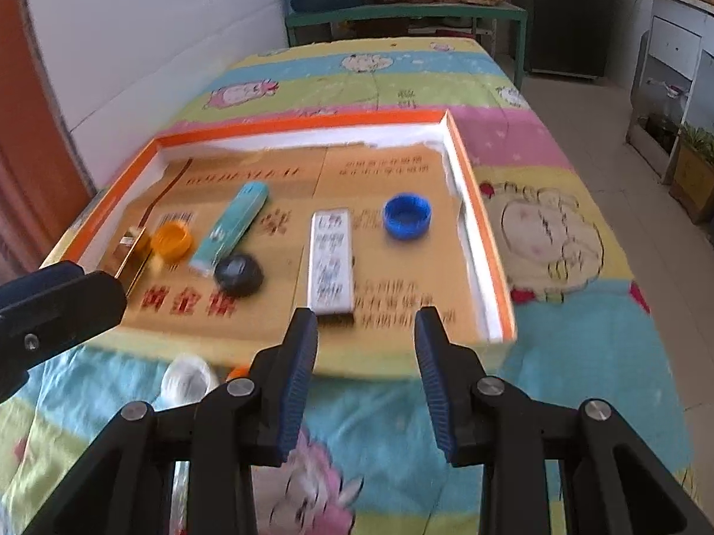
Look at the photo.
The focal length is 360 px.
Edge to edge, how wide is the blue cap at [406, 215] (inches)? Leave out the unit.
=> 1.3
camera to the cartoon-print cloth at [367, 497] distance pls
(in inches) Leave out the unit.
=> 4.9
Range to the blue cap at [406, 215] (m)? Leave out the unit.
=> 0.246
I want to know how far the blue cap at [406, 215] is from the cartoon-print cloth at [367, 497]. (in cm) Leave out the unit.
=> 17.6
